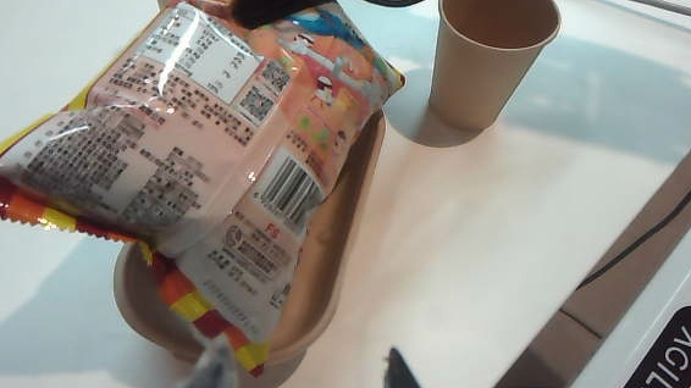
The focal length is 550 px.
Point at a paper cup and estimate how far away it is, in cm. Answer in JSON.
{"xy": [499, 20], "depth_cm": 38.6}
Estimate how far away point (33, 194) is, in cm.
18.3
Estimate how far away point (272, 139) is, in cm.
22.4
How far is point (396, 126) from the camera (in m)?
0.403
